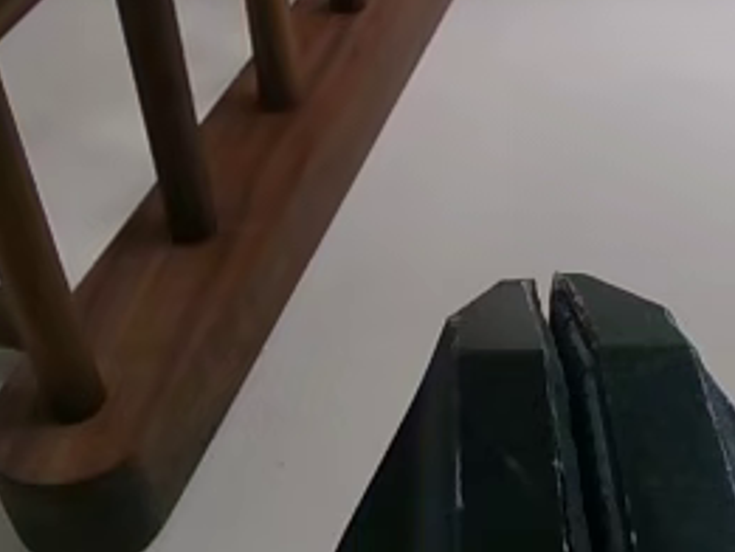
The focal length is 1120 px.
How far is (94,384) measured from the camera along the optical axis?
5.89 inches

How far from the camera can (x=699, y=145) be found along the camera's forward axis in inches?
8.43

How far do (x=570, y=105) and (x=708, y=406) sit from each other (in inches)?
6.28

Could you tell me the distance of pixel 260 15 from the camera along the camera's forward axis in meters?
0.19

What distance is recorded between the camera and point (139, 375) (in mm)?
155

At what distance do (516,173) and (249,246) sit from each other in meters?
0.06

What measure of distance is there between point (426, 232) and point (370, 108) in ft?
0.10

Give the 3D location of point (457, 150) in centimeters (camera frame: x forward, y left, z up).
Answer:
(21.8, -1.8, 2.5)

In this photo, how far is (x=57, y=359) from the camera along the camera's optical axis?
14.4cm

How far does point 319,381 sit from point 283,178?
3.5cm

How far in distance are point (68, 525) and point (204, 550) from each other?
0.02 metres

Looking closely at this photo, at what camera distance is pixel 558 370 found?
8.2 cm

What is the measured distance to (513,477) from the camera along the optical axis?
6.9cm

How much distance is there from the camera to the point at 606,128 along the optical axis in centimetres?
22.0

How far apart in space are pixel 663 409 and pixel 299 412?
10.4cm

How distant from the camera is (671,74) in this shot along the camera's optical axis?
0.23m

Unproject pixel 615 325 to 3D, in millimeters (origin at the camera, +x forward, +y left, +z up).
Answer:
(83, -19, -4)

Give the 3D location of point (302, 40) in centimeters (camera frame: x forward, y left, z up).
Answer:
(21.7, 1.3, 4.6)
